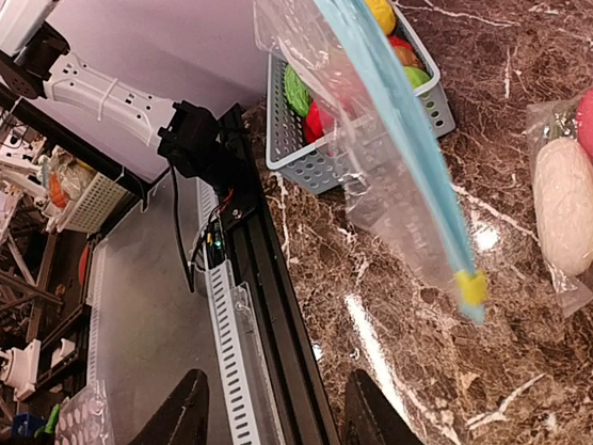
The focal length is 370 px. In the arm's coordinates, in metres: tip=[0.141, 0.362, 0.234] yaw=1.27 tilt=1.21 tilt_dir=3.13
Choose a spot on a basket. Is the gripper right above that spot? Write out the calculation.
Basket: pixel (303, 162)
Going straight down, the gripper lands at: (453, 405)
Gap right in the picture ~ -0.084 m
Gap up in the picture ~ 0.254 m
Picture right, in the arm's axes = (cos(yaw), sin(yaw)) = (cos(1.27), sin(1.27)) = (0.296, 0.955)
Picture up, in the arm's axes = (-sin(yaw), cos(yaw)) = (-0.955, 0.296)
Move = gap right * picture right + gap up * picture up = -0.084 * (0.296, 0.955) + 0.254 * (-0.955, 0.296) = (-0.267, -0.005) m
Goal = tip + move = (0.141, 0.362) + (-0.267, -0.005) = (-0.126, 0.357) m
Distance to move = sqrt((-0.267)**2 + (-0.005)**2) = 0.267 m
Lined up (within 0.02 m)? 0.267 >= 0.02, so no
